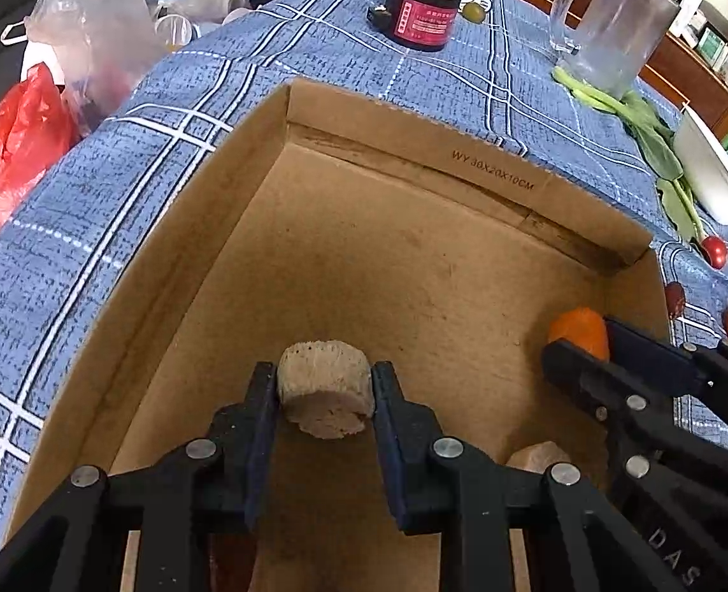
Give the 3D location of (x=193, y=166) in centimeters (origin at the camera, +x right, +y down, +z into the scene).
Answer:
(-7.6, -5.8, 15.7)

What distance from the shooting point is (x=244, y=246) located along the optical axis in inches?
6.01

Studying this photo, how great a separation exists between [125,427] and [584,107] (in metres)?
0.410

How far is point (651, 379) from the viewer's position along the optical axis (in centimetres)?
13.0

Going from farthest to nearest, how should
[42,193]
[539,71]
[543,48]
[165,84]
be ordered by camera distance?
[543,48] → [539,71] → [165,84] → [42,193]

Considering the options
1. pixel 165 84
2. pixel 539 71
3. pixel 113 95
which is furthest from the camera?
pixel 113 95

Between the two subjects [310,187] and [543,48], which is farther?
[543,48]

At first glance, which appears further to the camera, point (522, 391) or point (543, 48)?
point (543, 48)

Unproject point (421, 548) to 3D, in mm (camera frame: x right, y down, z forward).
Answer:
(22, 89, 116)

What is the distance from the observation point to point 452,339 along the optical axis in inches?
6.11

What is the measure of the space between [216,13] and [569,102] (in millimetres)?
713

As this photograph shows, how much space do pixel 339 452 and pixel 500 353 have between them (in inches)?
3.06

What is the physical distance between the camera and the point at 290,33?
0.218 m

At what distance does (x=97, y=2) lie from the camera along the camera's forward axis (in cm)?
33.1

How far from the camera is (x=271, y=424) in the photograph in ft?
0.321

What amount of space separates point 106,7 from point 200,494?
62.0 centimetres

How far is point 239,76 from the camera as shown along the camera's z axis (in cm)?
18.6

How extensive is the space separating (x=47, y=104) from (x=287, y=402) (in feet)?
1.842

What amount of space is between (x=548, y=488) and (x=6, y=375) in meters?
0.170

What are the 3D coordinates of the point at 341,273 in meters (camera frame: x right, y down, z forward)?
(-0.009, -0.009, 0.157)

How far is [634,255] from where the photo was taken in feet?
0.573

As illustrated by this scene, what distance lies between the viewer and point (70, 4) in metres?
0.296

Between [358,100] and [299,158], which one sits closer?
[358,100]
